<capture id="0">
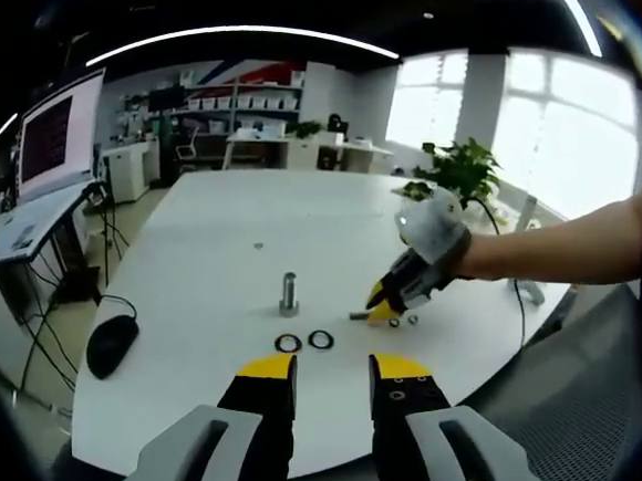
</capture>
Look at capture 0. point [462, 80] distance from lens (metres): 2.239
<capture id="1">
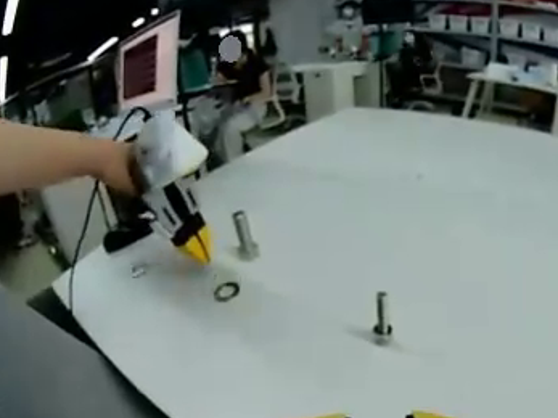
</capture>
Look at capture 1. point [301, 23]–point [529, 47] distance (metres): 3.891
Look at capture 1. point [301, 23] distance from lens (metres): 5.671
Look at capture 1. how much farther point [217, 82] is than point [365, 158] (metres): 1.366
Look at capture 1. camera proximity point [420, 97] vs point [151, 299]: point [151, 299]
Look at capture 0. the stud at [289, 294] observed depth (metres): 0.330
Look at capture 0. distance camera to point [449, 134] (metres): 2.690
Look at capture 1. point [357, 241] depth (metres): 0.467
